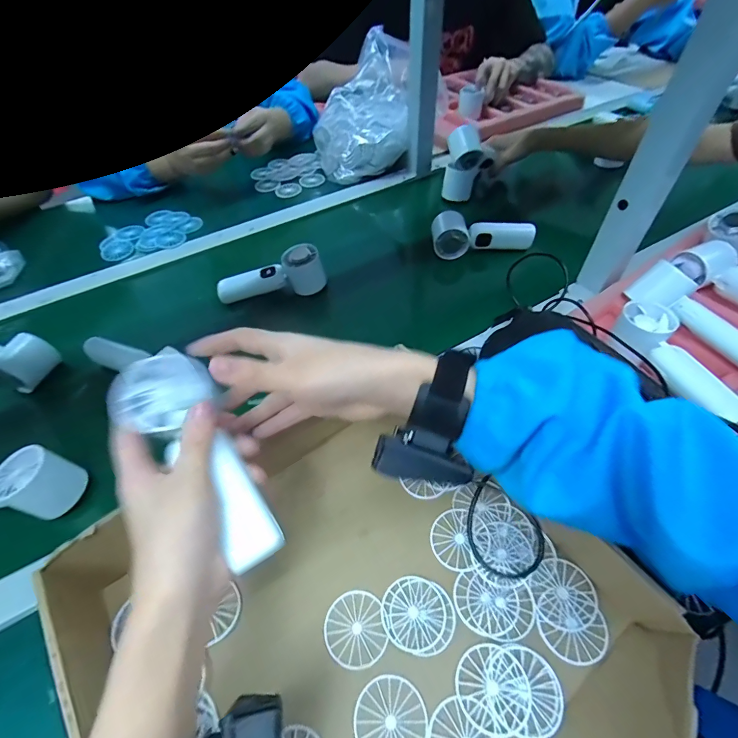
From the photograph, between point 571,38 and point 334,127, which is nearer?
point 334,127

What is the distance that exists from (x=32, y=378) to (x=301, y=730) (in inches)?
19.42

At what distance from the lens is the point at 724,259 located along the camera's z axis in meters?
0.476

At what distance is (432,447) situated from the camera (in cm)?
27.5

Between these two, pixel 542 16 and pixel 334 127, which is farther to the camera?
pixel 542 16

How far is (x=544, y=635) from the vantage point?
0.968 feet

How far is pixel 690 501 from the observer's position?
20.5 cm

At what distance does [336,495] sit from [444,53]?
1.178 metres

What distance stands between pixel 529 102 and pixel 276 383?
1.040m

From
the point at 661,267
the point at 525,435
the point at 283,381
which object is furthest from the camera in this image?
the point at 661,267

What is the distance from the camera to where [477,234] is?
601mm

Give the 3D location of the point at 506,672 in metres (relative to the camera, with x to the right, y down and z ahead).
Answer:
(0.099, 0.220, 0.280)

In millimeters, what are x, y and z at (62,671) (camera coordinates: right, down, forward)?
(-192, 189, 242)

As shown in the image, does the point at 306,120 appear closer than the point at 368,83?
No

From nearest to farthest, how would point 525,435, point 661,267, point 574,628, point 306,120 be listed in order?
point 525,435 < point 574,628 < point 661,267 < point 306,120

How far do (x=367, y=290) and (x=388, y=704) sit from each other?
0.793 meters

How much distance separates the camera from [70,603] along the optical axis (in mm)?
280

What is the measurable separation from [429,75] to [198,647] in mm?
806

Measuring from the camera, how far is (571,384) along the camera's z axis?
231 millimetres

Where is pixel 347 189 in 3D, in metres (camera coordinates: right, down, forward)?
(-0.044, -0.363, 0.780)

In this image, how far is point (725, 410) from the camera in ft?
1.230

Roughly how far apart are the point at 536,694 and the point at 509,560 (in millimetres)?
86

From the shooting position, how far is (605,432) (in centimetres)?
22.2
